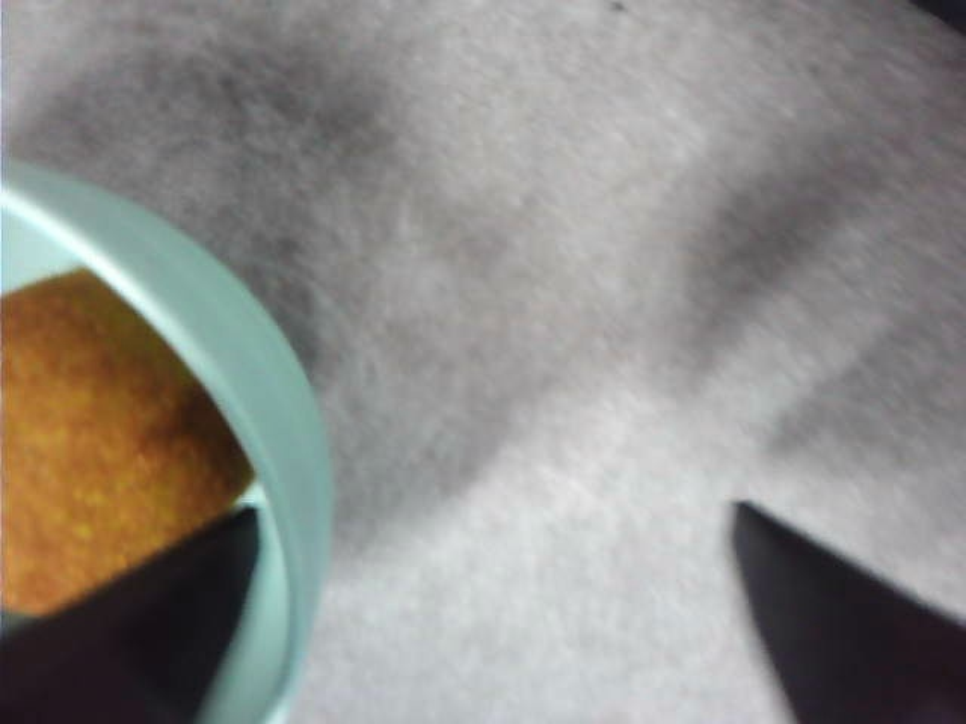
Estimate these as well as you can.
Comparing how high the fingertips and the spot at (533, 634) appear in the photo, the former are higher.
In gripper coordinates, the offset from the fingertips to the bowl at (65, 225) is 5.2 centimetres to the left, 5.8 centimetres up and 2.2 centimetres back.
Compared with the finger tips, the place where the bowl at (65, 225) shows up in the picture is higher.
